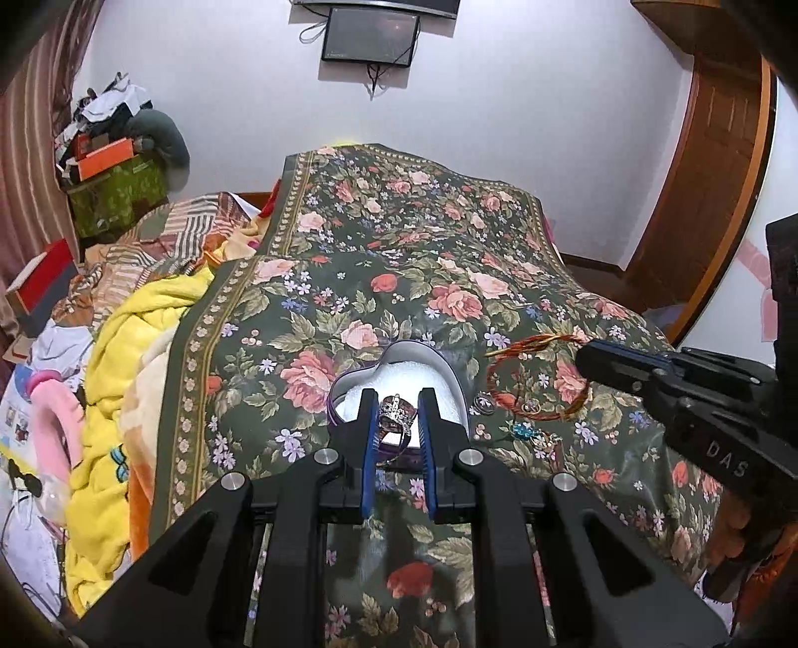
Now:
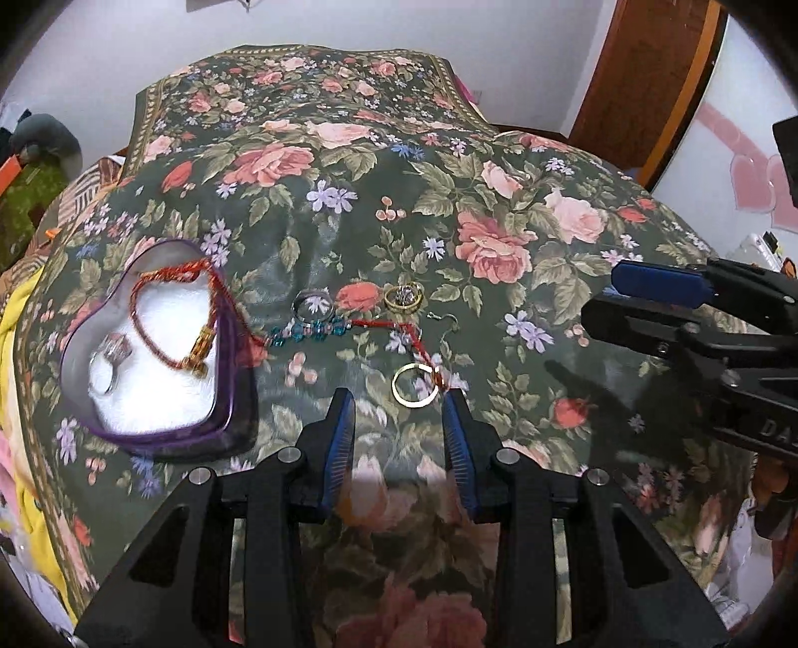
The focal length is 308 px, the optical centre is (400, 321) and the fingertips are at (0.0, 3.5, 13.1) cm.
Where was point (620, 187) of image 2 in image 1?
[654, 347]
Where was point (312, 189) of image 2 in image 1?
[487, 331]
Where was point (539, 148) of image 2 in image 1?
[607, 316]
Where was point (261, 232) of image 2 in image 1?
[456, 350]
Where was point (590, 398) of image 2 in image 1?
[614, 470]
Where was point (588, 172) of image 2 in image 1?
[635, 337]
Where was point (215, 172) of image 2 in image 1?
[419, 294]
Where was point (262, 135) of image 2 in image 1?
[442, 272]
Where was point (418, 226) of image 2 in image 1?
[537, 365]
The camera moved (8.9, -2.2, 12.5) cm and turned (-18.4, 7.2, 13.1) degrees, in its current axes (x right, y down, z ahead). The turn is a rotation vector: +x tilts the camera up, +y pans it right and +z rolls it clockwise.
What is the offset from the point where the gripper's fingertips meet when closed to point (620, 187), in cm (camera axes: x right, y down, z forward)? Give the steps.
In image 1: (654, 347)
Lens distortion: too large to triangulate
Depth by eye ~ 20.2 cm
Right of the camera ~ 19.6 cm
Down from the camera ~ -12.0 cm
Offset = (right, down, depth) - fingertips = (19.6, -12.0, 20.2) - (0.0, 3.5, 13.1) = (19.6, -15.5, 7.1) cm
Between the fingers? no
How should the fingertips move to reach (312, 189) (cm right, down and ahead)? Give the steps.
In image 1: (487, 331)
Lens distortion: too large to triangulate
Depth by eye ~ 16.2 cm
Right of the camera ~ -5.1 cm
Down from the camera ~ -7.7 cm
Offset = (right, down, depth) - fingertips = (-5.1, -7.7, 16.2) - (0.0, 3.5, 13.1) = (-5.1, -11.2, 3.1) cm
Between the fingers? no
